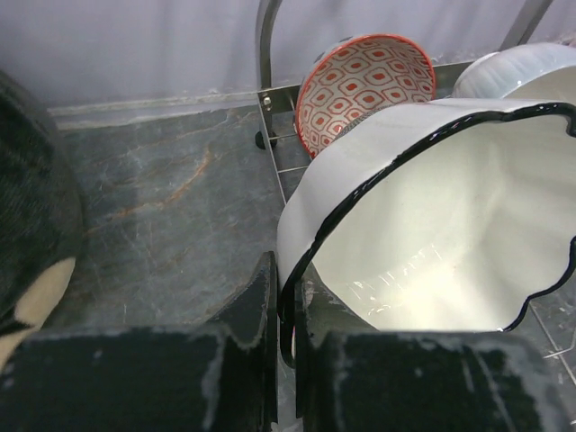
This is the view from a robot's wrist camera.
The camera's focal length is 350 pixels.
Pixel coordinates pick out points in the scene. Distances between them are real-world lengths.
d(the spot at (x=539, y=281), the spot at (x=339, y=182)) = 12.4 cm.
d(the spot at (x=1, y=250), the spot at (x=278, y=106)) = 23.1 cm.
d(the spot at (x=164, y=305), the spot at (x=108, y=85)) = 23.8 cm.
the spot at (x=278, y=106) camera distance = 32.3 cm.
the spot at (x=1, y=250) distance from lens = 19.1 cm.
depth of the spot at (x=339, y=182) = 10.7 cm.
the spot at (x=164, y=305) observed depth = 29.0 cm.
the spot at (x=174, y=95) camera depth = 38.6 cm.
